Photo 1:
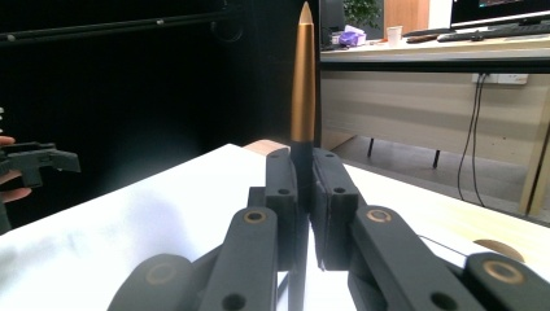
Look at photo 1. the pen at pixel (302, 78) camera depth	0.09 meters
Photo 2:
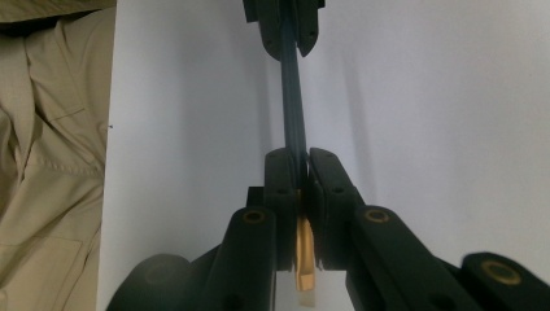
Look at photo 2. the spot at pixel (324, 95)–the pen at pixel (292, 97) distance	0.08 meters
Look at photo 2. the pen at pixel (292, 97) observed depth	0.10 meters
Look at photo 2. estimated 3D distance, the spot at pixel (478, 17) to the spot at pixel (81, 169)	0.36 meters
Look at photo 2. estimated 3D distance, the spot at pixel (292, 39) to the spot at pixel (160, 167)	0.12 meters
